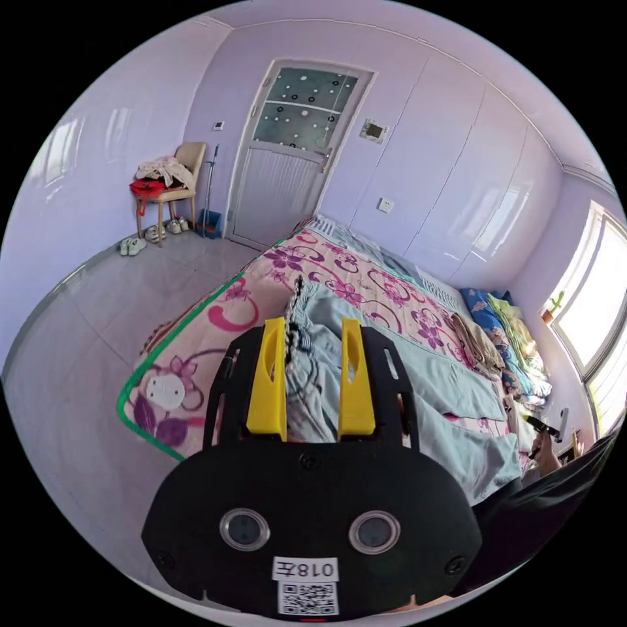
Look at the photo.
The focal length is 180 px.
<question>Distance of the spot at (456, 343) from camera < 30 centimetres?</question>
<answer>Nope</answer>
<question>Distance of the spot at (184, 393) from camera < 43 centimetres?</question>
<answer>Yep</answer>
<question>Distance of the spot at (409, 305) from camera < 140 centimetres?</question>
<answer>Yep</answer>
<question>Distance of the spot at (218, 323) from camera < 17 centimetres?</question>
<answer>Nope</answer>
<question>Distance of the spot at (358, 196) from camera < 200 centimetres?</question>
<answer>Yep</answer>
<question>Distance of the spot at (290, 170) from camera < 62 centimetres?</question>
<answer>Nope</answer>
